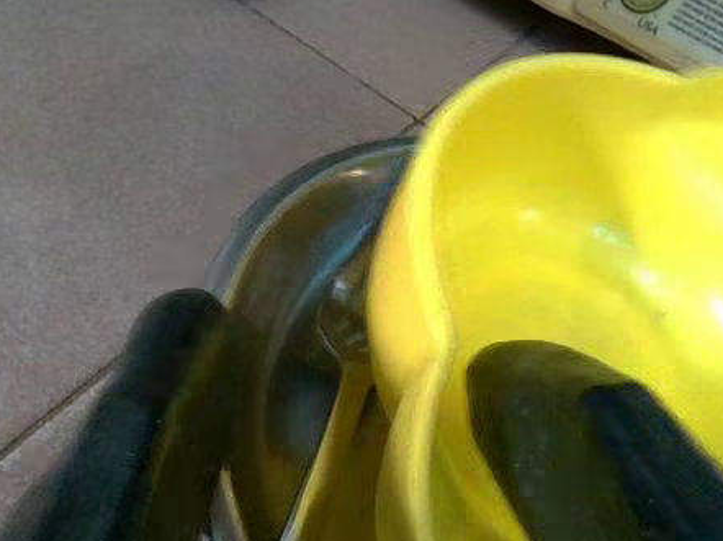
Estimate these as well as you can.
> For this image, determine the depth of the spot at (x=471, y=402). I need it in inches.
4.1 in
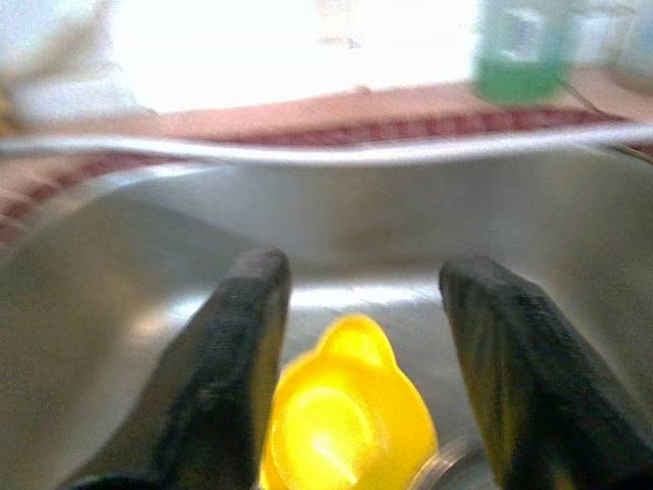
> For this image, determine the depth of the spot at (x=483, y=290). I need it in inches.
3.1 in
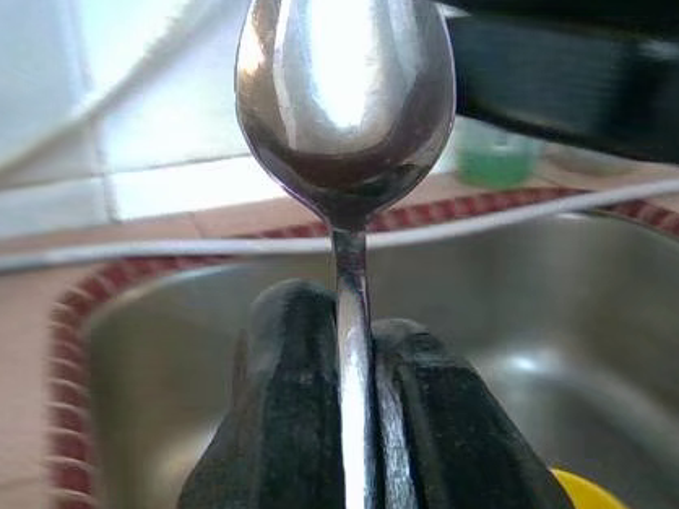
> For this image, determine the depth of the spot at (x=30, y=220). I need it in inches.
17.6 in
